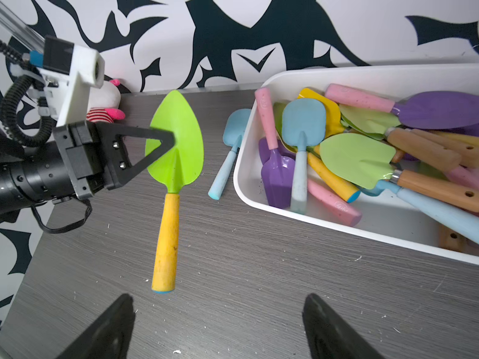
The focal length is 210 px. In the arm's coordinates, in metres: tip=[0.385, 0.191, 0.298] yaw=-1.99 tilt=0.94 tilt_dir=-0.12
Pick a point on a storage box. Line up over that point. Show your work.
Storage box: at (239, 178)
Spot straight below the gripper: (288, 289)
Offset right in the image: about -0.054 m
Offset up in the image: about 0.160 m
Image right, in the arm's axes = (cos(yaw), sin(yaw)) = (cos(-1.99), sin(-1.99)) = (-0.407, -0.913)
Image up, in the arm's axes = (-sin(yaw), cos(yaw)) = (0.913, -0.407)
Move = offset right * image right + offset up * image up = -0.054 * (-0.407, -0.913) + 0.160 * (0.913, -0.407) = (0.168, -0.016) m
New position = tip + move = (0.385, 0.191) + (0.168, -0.016) = (0.553, 0.175) m
Distance to move = sqrt(0.168^2 + (-0.016)^2) = 0.169 m
Lined up to begin with (within 0.02 m)? 0.169 >= 0.02, so no
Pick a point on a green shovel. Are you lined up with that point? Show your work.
Green shovel: at (176, 149)
Spot straight below the gripper: (288, 289)
Offset right in the image: about -0.090 m
Offset up in the image: about 0.143 m
Image right, in the arm's axes = (cos(yaw), sin(yaw)) = (cos(-1.99), sin(-1.99)) = (-0.407, -0.913)
Image up, in the arm's axes = (-sin(yaw), cos(yaw)) = (0.913, -0.407)
Move = offset right * image right + offset up * image up = -0.090 * (-0.407, -0.913) + 0.143 * (0.913, -0.407) = (0.167, 0.024) m
New position = tip + move = (0.385, 0.191) + (0.167, 0.024) = (0.552, 0.215) m
Distance to move = sqrt(0.167^2 + 0.024^2) = 0.169 m
Lined up (within 0.02 m)? 0.169 >= 0.02, so no
